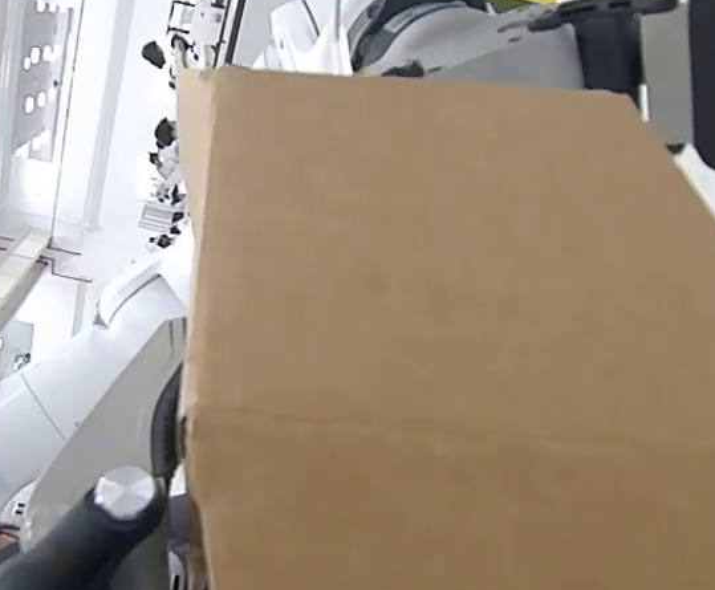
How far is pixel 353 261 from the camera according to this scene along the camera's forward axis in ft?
0.272

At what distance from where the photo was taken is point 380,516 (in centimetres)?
6.2

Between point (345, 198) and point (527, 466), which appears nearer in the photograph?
point (527, 466)

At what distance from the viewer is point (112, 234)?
7059mm

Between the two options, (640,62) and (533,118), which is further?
(640,62)

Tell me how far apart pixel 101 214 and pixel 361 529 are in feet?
25.211

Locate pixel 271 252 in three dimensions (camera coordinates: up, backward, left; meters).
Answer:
(0.006, -0.082, 0.012)

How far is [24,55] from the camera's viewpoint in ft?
22.506

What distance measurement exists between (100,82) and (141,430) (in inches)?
306.82

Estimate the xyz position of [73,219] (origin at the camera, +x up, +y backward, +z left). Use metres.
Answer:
(0.947, -7.075, 3.385)

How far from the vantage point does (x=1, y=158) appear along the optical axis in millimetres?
7013

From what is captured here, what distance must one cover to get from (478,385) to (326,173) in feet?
0.137

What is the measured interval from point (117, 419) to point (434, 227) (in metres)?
0.056

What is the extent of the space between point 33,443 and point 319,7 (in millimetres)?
386

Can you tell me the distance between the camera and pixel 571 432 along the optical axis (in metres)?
0.070

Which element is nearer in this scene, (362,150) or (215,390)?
(215,390)

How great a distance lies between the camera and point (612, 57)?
205 mm

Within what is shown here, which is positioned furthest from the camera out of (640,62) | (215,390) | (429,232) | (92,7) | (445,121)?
(92,7)

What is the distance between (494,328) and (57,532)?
0.194 ft

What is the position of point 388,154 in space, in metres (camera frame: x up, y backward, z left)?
(0.023, -0.103, -0.004)

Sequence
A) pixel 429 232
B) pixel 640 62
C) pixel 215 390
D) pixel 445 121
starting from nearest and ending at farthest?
pixel 215 390 → pixel 429 232 → pixel 445 121 → pixel 640 62

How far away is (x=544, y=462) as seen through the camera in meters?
0.067

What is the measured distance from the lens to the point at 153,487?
0.262ft
